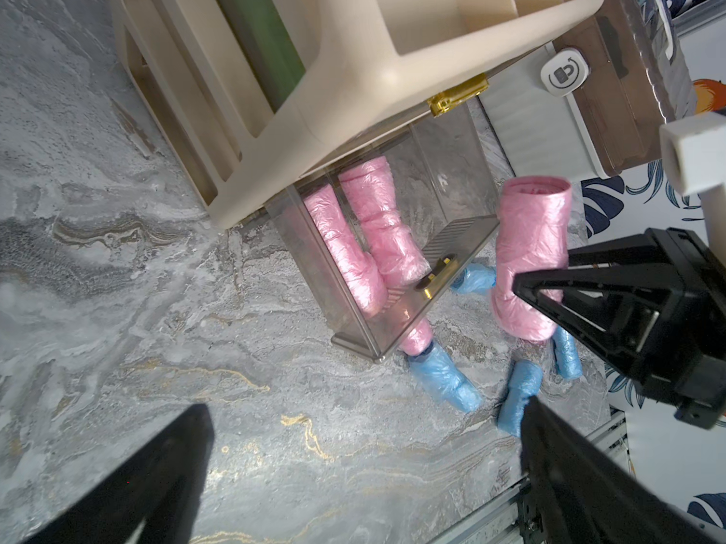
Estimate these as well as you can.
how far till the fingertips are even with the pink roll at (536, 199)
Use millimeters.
162mm
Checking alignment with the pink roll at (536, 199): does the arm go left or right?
right
